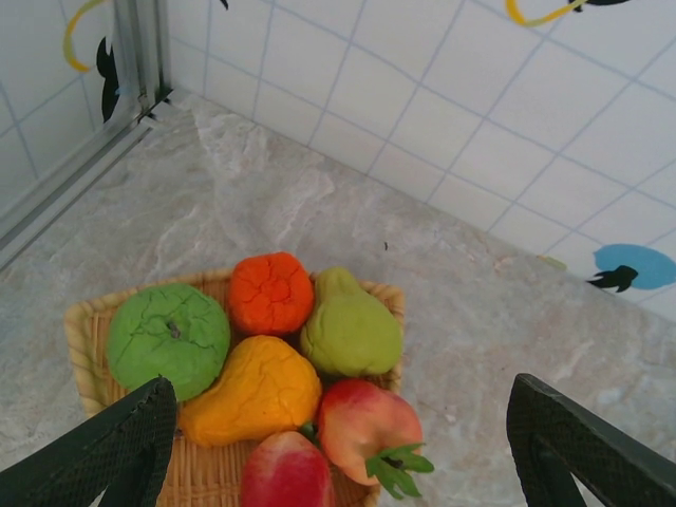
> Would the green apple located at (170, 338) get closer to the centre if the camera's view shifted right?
no
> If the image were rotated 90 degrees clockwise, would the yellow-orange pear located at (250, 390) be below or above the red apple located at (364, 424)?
above
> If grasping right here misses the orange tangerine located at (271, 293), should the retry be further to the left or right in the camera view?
left
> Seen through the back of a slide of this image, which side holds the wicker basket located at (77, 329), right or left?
right
